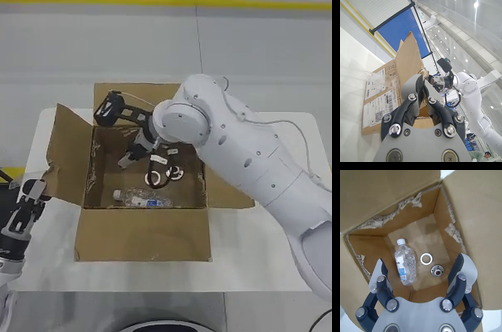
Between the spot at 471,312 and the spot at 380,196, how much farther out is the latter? 6.3 centimeters
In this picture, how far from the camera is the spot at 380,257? 23.5 centimeters
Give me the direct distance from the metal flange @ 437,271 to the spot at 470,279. 23.8 centimeters
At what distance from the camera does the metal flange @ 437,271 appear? 30.4 centimeters
